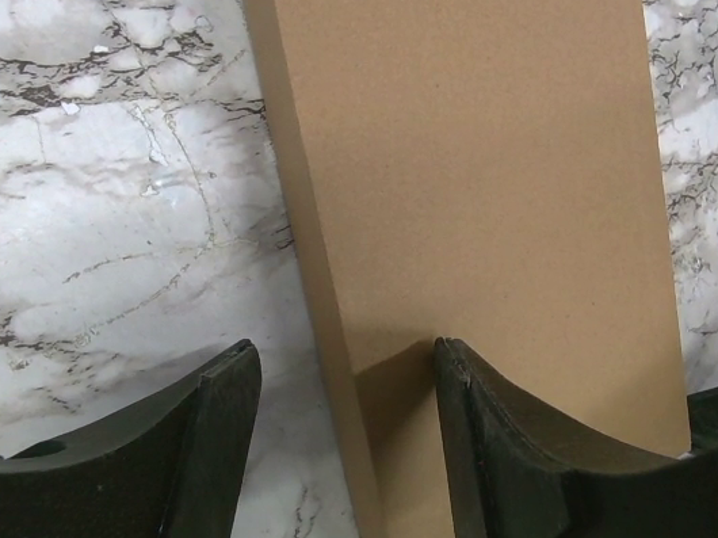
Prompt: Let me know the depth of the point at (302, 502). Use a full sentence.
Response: The distance between the lens and the point at (302, 502) is 16.7 centimetres.

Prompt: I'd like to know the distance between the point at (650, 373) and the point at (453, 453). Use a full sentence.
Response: From the point at (650, 373) to the point at (453, 453) it is 10.8 centimetres.

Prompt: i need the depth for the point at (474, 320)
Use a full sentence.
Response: The camera is separated from the point at (474, 320) by 15.5 centimetres.

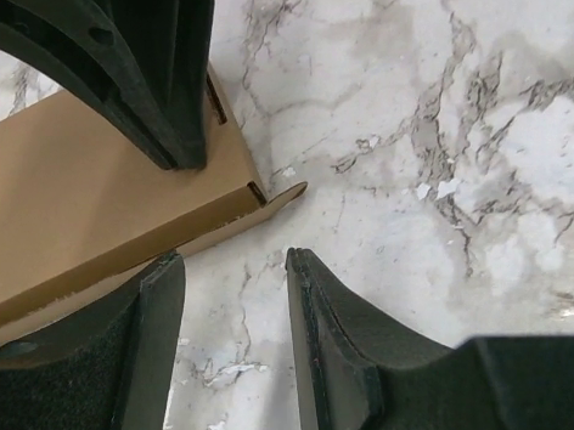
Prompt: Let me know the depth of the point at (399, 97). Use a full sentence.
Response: The distance between the lens and the point at (399, 97) is 25.5 centimetres.

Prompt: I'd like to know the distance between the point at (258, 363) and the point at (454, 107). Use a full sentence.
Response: From the point at (258, 363) to the point at (454, 107) it is 15.7 centimetres.

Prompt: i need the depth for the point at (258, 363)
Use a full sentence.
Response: The camera is separated from the point at (258, 363) by 20.7 centimetres.

